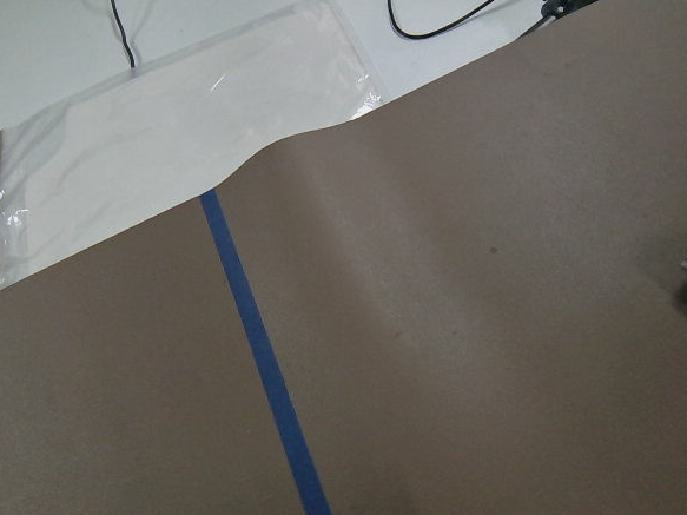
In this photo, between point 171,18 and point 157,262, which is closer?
point 157,262

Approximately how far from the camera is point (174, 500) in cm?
24.2

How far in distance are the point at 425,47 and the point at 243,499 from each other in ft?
1.317

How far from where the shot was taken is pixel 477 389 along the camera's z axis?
0.767 feet

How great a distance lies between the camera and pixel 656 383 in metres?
0.219

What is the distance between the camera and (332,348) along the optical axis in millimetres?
258

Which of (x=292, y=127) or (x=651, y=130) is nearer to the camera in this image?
(x=651, y=130)

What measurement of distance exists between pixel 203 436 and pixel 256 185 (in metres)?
0.139

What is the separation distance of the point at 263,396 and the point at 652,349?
0.170 metres

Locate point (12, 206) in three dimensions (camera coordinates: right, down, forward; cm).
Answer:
(-30.1, -4.6, 50.3)

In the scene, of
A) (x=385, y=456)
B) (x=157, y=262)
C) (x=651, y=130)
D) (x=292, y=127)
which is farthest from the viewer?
(x=292, y=127)

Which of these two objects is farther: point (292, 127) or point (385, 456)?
point (292, 127)

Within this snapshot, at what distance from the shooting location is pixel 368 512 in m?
0.221

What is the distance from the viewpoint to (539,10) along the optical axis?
1.573ft

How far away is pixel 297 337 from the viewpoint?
0.265 metres

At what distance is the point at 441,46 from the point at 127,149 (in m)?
0.298

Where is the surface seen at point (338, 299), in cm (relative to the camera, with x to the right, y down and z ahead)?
(-0.2, 2.1, 26.9)

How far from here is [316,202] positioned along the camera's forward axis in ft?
0.986

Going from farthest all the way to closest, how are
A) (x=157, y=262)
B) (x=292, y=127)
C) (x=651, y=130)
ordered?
(x=292, y=127) > (x=157, y=262) > (x=651, y=130)

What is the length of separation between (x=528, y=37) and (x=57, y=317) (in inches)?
12.39

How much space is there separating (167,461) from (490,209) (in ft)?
0.639

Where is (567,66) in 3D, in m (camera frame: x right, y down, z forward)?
(0.126, -0.108, 0.307)

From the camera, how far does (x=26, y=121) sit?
55.9 centimetres
